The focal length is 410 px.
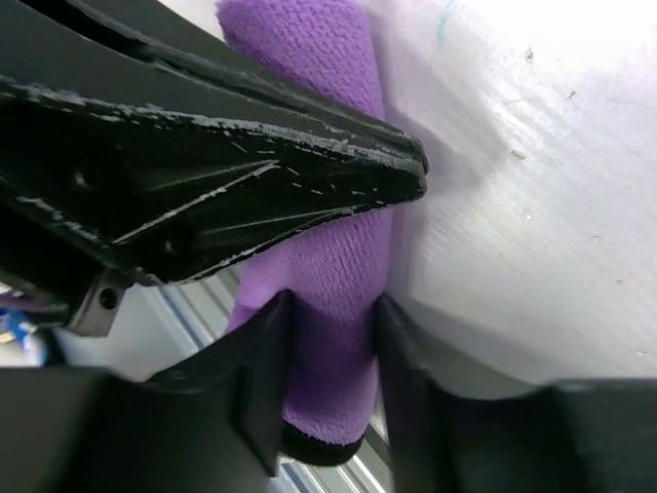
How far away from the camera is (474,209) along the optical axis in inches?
4.61

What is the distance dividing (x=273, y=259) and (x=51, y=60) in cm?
7.9

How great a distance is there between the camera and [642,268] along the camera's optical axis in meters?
0.093

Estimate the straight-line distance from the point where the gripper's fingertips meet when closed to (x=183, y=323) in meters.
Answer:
0.171

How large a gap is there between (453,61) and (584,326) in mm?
79

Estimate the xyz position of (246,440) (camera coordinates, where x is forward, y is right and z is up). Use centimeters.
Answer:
(7.6, -1.7, -3.6)

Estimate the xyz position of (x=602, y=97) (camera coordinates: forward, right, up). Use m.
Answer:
(0.089, 0.059, 0.035)

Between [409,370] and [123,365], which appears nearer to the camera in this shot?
[409,370]

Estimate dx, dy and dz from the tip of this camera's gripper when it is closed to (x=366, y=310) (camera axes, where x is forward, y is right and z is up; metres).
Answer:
(-0.014, 0.011, -0.001)

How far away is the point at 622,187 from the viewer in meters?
0.091

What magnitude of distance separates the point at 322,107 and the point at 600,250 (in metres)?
0.076

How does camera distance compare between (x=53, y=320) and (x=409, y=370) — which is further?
(x=53, y=320)

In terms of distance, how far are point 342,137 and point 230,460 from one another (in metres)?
0.068

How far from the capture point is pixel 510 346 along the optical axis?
0.122 meters

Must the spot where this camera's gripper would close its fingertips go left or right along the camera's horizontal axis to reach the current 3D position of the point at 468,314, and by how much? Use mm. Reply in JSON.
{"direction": "right", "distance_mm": 43}

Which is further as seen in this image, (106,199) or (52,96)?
(106,199)

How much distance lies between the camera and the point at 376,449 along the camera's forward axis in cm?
18.2

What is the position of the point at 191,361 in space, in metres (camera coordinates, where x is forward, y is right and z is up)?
(0.085, -0.031, -0.023)

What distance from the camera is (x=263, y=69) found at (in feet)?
0.304

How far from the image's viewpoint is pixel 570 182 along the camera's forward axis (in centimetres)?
9.8

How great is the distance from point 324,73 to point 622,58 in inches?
2.71

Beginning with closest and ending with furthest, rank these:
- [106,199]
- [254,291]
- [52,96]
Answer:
1. [52,96]
2. [106,199]
3. [254,291]

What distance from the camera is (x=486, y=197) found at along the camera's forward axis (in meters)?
0.114

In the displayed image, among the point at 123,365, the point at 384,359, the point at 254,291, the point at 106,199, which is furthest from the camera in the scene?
the point at 123,365

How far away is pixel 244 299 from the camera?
14.9 centimetres

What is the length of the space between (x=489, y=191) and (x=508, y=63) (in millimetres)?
33

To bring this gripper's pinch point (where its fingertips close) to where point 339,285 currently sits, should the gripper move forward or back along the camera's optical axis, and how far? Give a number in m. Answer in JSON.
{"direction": "back", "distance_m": 0.019}
